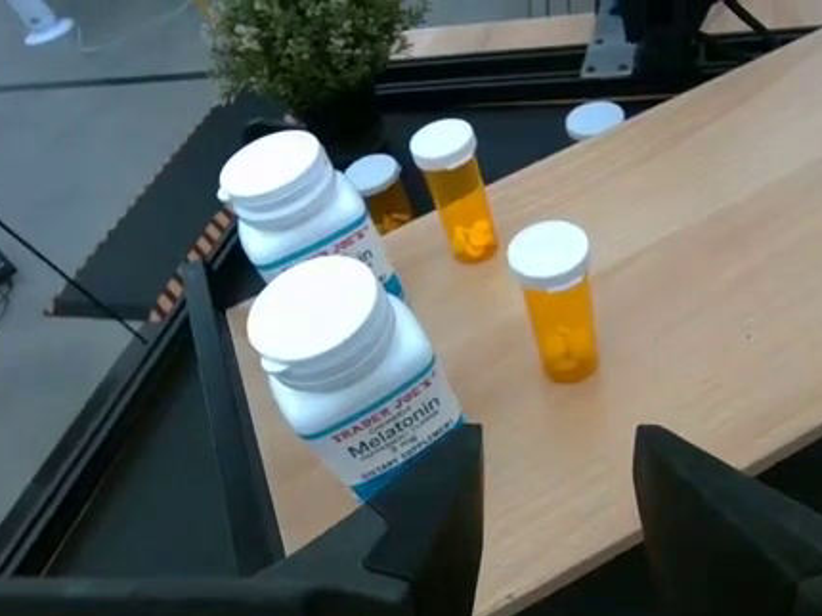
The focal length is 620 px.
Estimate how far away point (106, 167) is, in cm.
246.7
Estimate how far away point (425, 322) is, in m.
0.28
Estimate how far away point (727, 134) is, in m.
0.31
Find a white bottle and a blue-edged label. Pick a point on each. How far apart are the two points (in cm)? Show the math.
White bottle: at (364, 395), depth ≈ 17.7 cm
Blue-edged label: at (371, 442), depth ≈ 19.2 cm
Gap across the image ≈ 1.6 cm
Depth gap = 19.2 - 17.7 = 1.5 cm
Distance = √(gap across the image² + depth gap²) = √(1.6² + 1.5²) = 2.2 cm
